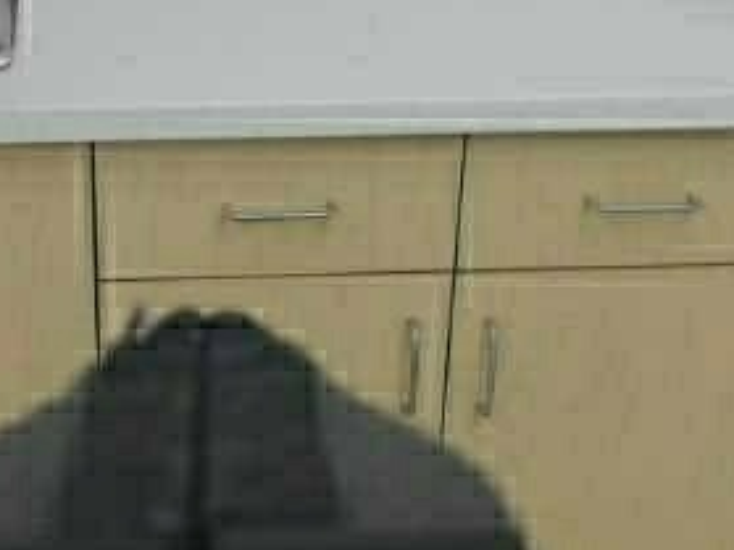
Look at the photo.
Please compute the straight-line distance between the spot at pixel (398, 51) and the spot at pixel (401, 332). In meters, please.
0.27 meters

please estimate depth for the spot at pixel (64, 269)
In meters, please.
1.54 meters

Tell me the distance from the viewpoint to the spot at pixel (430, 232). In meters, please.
1.57 meters

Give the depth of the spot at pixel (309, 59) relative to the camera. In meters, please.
1.58 meters

